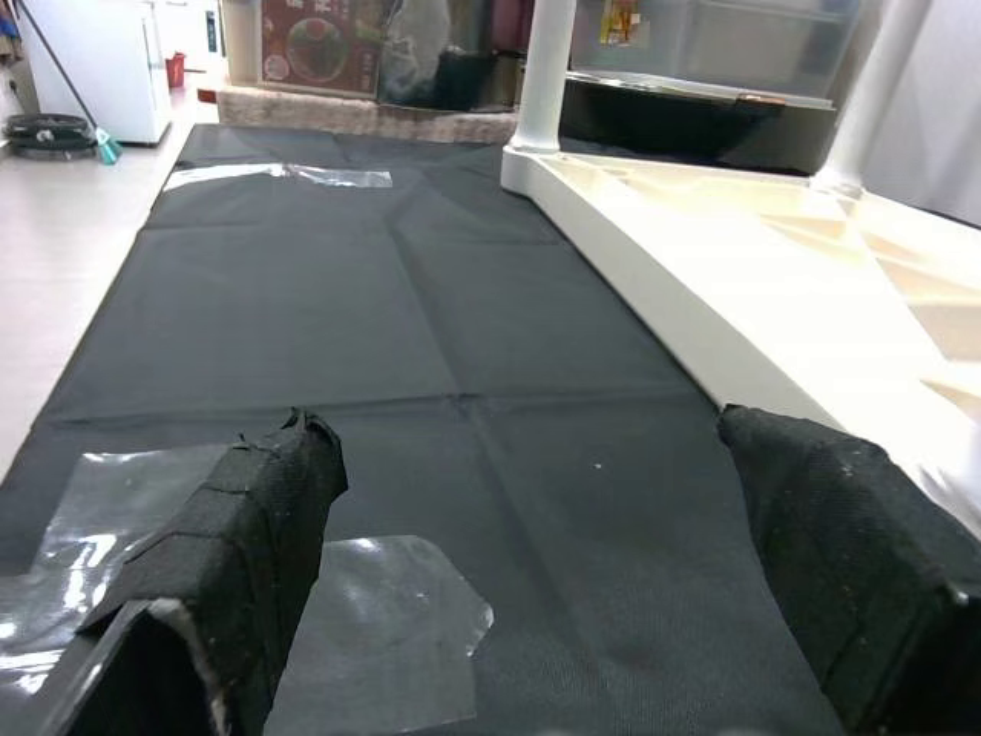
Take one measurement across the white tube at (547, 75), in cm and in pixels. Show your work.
Actual size ≈ 3.6 cm
Edge pixels: (525, 73), (565, 78)
Apparent size = sqrt((565 - 525)^2 + (78 - 73)^2) = 40 px
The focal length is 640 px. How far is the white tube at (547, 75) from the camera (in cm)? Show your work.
Distance from the camera = focal length * actual size / apparent size = 640 * 3.6 / 40 = 57.6 cm
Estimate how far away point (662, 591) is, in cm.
17.7
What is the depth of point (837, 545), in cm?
7.4
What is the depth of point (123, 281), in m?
0.310
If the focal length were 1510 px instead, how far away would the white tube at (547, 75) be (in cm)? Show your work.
Distance from the camera = focal length * actual size / apparent size = 1510 * 3.6 / 40 = 135.9 cm
